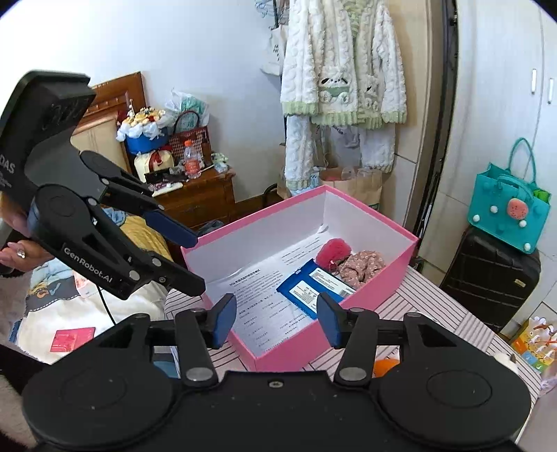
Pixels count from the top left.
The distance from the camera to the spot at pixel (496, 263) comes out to 634 millimetres.
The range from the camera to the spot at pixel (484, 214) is 663 millimetres.
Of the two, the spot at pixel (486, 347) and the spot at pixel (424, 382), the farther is the spot at pixel (486, 347).
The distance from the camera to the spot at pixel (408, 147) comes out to 1084 millimetres.
